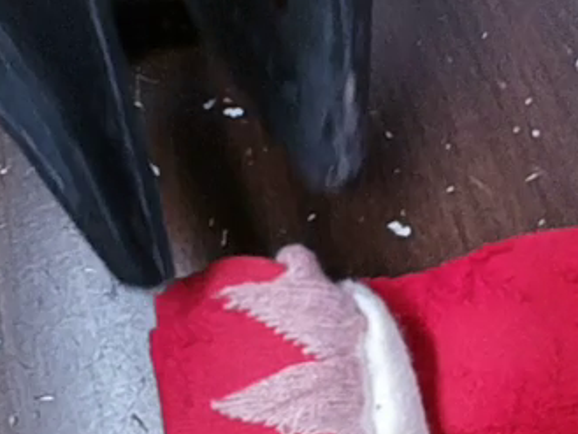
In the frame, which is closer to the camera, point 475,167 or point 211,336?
point 211,336

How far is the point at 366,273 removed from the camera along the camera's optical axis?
0.412 ft

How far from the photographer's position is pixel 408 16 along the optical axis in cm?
15.2

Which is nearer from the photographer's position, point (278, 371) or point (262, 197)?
point (278, 371)

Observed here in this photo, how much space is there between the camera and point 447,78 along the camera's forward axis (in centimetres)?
14.2

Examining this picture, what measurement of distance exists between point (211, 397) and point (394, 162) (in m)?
0.075

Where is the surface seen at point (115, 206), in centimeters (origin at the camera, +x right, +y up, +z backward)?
(-2.3, 0.2, -7.7)

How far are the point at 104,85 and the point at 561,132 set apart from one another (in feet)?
0.355

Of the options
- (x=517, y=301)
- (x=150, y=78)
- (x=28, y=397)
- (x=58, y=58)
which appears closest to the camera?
(x=58, y=58)

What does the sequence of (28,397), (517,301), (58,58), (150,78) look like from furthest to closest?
(150,78)
(28,397)
(517,301)
(58,58)

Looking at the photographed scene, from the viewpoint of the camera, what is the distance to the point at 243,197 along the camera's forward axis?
13.6cm

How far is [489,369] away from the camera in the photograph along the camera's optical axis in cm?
9.6

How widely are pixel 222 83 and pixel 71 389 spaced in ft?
0.273

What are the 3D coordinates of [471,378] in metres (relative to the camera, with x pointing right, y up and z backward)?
(0.031, -0.027, -0.096)

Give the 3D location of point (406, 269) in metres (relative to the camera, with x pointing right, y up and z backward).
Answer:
(0.025, -0.011, -0.125)

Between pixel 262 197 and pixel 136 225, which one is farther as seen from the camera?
pixel 262 197

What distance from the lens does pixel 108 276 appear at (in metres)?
0.133

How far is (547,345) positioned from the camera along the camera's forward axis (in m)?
0.097

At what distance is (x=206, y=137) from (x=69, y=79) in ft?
0.252

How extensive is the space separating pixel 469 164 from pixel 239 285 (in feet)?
0.235

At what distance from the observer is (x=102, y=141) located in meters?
0.073

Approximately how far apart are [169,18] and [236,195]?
0.194ft

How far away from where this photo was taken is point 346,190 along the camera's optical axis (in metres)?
0.134
